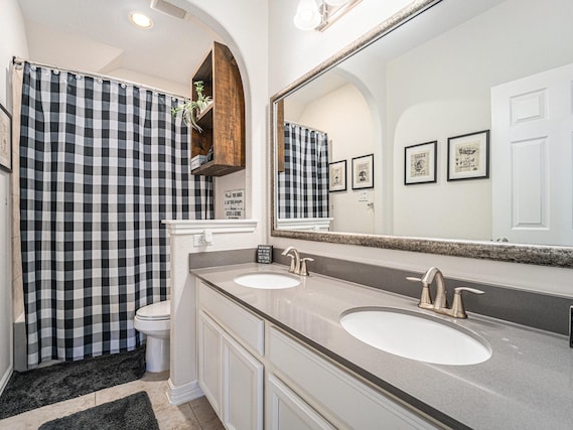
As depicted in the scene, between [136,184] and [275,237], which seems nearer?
[275,237]

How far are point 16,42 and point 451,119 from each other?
285cm

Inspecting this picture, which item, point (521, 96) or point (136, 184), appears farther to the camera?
point (136, 184)

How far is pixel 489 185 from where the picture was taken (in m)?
0.87

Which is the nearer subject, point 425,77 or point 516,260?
point 516,260

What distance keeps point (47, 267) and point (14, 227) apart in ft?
1.14

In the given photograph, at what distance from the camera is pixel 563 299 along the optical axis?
717 mm

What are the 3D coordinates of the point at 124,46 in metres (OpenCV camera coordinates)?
(-1.44, -1.49, 2.36)

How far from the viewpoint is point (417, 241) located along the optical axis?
1.04 meters

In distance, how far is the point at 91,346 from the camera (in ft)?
6.83

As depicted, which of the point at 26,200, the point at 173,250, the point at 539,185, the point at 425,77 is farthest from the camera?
the point at 26,200

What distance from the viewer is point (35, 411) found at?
4.97 ft

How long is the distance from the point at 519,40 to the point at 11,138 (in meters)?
2.71

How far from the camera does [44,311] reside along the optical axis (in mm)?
1924

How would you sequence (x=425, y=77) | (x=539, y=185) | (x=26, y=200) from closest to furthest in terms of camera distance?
(x=539, y=185) < (x=425, y=77) < (x=26, y=200)

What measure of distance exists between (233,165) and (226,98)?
0.48 m

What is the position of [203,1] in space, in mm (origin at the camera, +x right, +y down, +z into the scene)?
(-504, -1299, 1632)

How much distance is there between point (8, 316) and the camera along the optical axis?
1.80 m

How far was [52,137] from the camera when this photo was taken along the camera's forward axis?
1969 mm

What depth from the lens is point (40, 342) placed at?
1.91 metres

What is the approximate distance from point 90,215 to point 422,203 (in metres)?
2.30

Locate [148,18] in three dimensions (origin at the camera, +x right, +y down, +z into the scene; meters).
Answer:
(-1.05, -1.49, 2.03)

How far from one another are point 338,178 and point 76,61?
9.00 ft
